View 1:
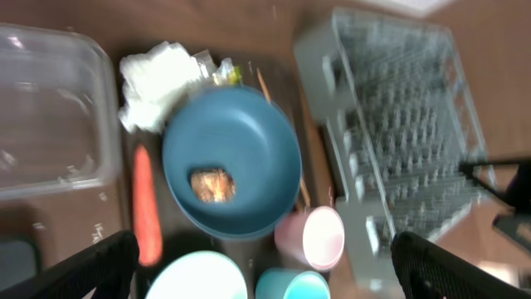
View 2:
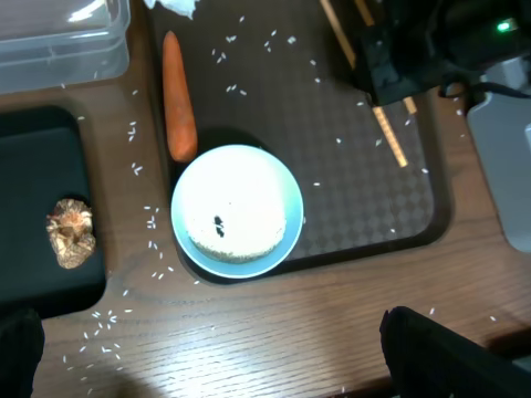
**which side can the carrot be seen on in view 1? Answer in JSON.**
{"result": "left"}

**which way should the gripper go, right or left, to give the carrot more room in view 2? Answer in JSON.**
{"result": "right"}

